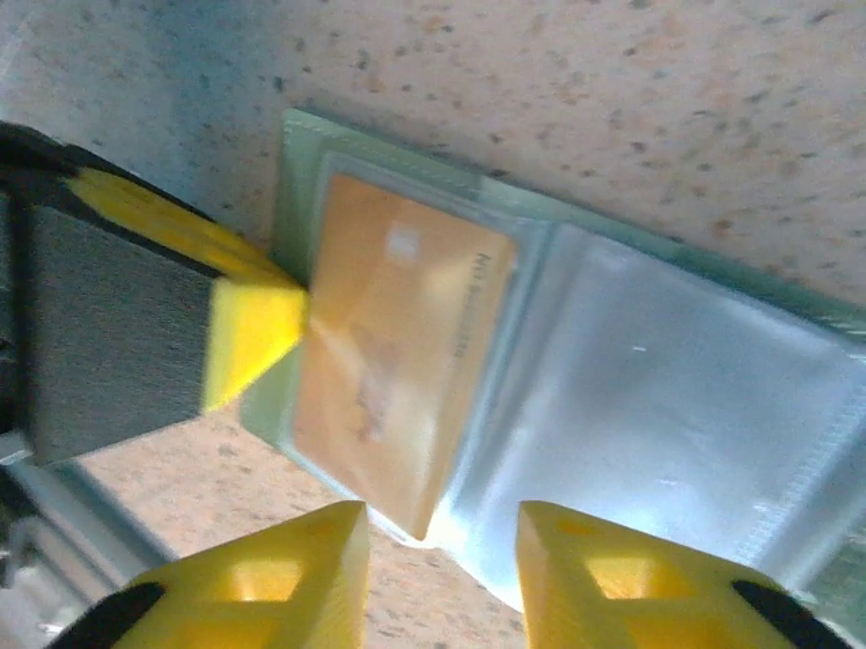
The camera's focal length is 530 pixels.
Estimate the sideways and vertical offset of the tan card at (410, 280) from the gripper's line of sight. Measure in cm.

left 0.8 centimetres, up 2.5 centimetres

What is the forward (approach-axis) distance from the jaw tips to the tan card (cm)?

5.4 centimetres

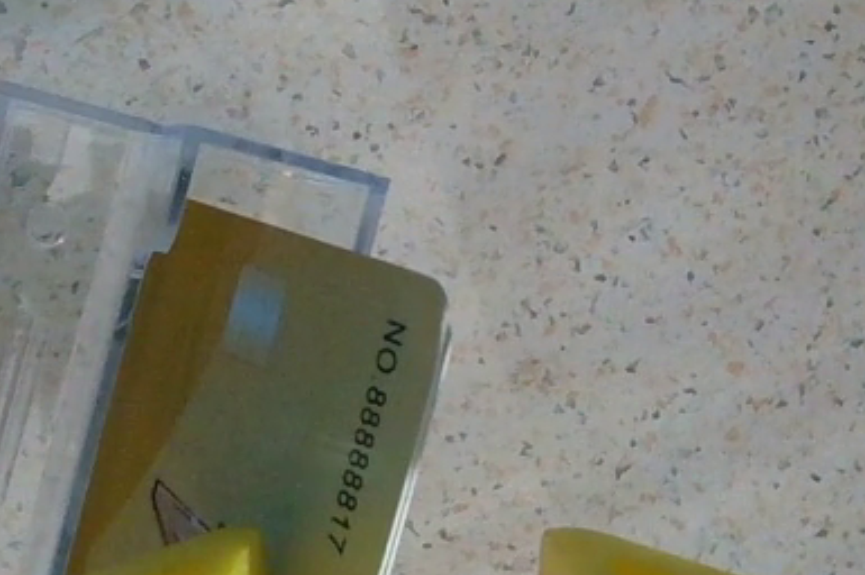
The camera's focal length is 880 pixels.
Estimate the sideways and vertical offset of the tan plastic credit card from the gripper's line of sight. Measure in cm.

left 1.3 centimetres, up 1.6 centimetres

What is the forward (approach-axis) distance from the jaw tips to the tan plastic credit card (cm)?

1.6 centimetres

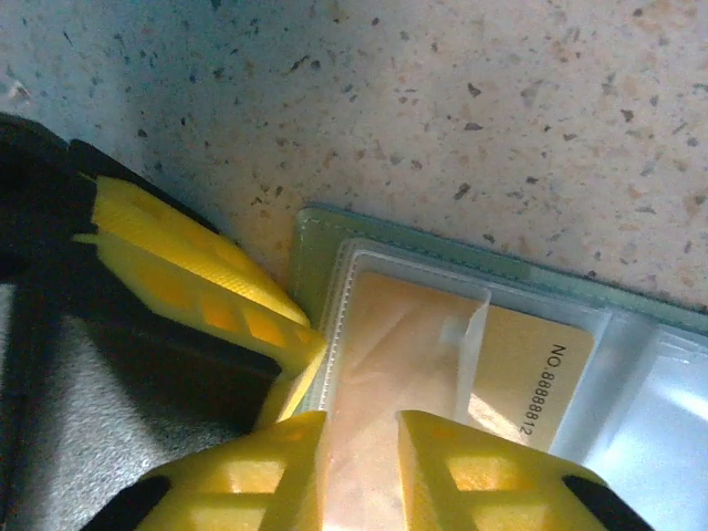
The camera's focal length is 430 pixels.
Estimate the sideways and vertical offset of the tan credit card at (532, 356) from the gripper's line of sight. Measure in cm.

right 3.9 centimetres, up 1.0 centimetres

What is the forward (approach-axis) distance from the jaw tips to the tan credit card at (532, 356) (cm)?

1.2 centimetres

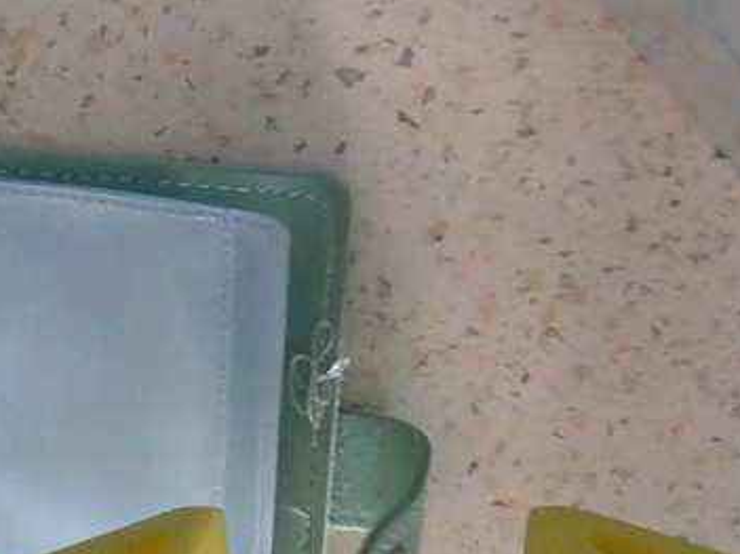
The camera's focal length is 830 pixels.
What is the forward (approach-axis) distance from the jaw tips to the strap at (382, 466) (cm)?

4.6 centimetres

